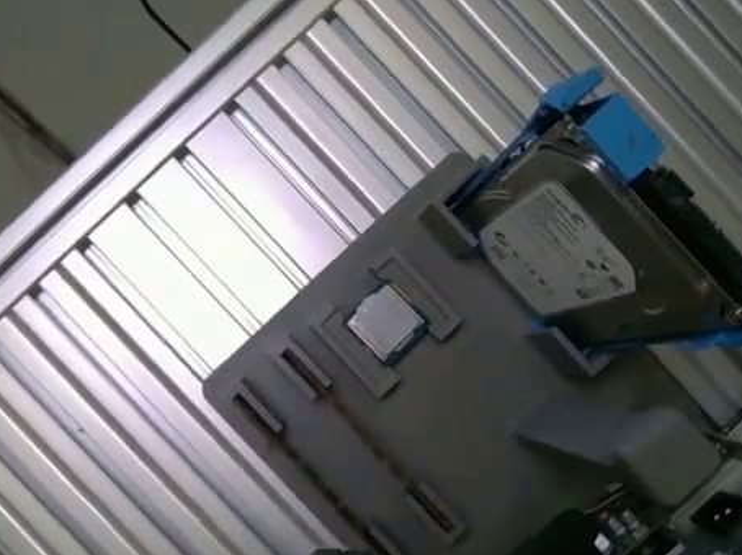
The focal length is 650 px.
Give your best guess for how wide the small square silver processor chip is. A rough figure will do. 4 centimeters.
